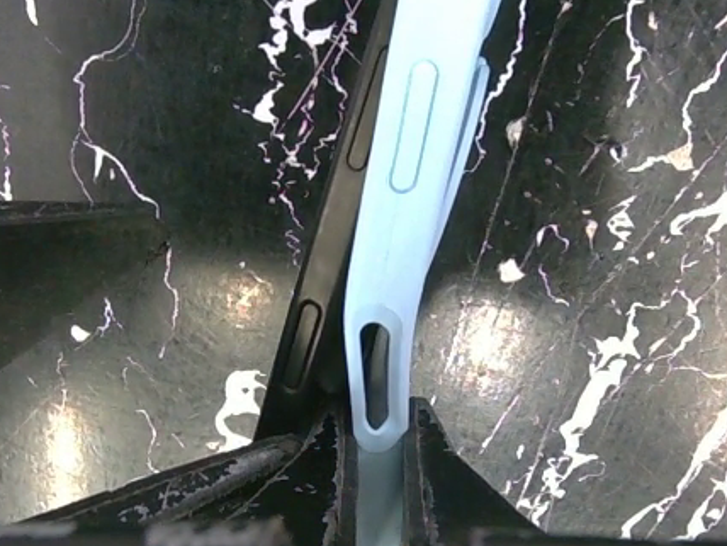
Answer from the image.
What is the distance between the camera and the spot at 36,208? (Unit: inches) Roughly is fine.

5in, roughly.

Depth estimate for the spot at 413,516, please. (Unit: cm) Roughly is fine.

Depth: 8cm.

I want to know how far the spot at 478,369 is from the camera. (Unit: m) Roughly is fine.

Looks like 0.19m.

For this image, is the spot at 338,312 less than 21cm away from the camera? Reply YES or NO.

YES.

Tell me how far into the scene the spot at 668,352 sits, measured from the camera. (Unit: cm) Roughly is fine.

17cm, roughly.

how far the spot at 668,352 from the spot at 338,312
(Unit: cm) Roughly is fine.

That's roughly 10cm.

